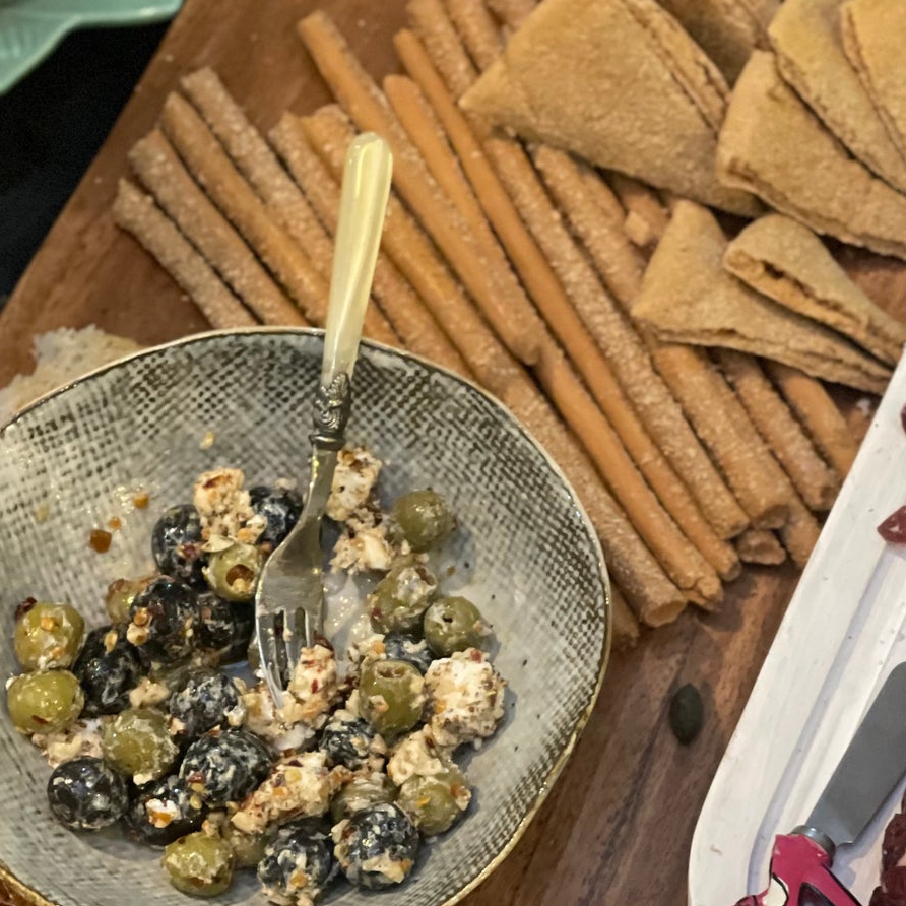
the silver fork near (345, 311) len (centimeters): 14.7
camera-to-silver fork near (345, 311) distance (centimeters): 64.2
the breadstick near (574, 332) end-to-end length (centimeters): 17.6
